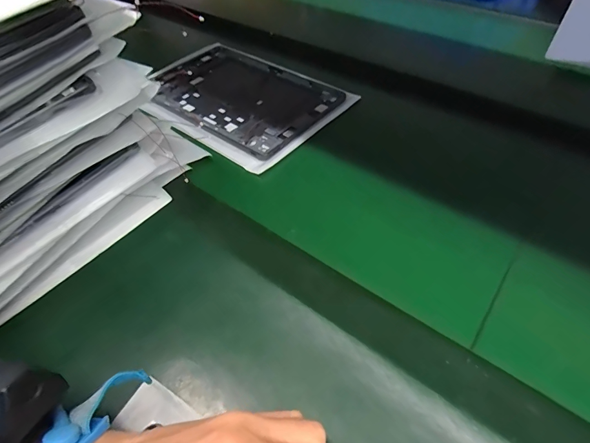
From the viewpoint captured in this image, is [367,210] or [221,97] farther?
[221,97]

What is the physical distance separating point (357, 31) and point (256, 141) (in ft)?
2.069

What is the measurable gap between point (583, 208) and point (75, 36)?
568mm

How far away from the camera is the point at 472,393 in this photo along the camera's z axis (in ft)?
0.795

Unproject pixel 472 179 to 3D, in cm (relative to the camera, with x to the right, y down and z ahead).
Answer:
(25.3, -6.0, 51.8)

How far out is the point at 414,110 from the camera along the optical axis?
0.509 meters

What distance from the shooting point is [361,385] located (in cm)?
25.1

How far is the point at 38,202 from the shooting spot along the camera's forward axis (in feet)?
0.939

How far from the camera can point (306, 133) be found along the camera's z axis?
0.440m

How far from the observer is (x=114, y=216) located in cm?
33.4

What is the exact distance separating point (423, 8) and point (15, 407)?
2.876ft

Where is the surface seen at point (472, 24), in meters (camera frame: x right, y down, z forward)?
(0.348, -0.386, 0.711)

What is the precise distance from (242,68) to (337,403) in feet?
1.570

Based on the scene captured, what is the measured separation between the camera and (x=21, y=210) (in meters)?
0.277

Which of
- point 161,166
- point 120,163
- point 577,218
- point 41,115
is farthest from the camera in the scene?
point 577,218

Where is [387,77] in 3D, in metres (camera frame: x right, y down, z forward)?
(0.137, -0.214, 0.538)

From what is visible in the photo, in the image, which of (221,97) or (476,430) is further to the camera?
(221,97)

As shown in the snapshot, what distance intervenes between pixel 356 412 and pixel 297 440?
0.217ft

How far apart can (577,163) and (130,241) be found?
0.542m

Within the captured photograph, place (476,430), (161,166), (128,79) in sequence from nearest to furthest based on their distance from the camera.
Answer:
(476,430), (128,79), (161,166)

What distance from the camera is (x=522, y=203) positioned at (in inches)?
19.65

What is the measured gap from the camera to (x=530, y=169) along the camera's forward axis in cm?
49.4

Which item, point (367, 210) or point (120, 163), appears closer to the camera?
point (120, 163)
